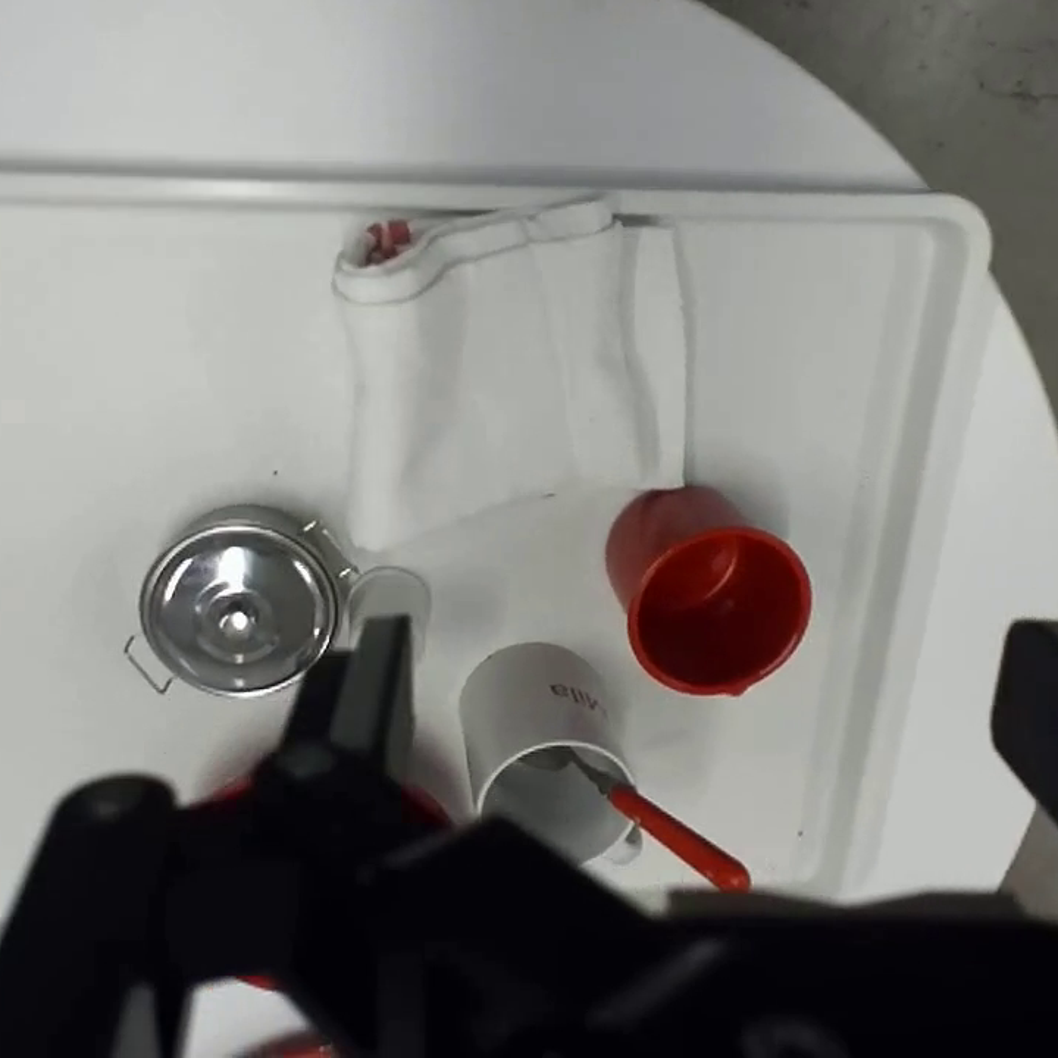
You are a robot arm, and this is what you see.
To fit around the cloth near [512, 310], the fingers should spread 17 centimeters.
In this photo, of the red mug near [707, 578] and the cloth near [512, 310], the more distant one is the red mug.
The vector from the white mug near [537, 707] to the red mug near [707, 578] has a length of 13 centimeters.
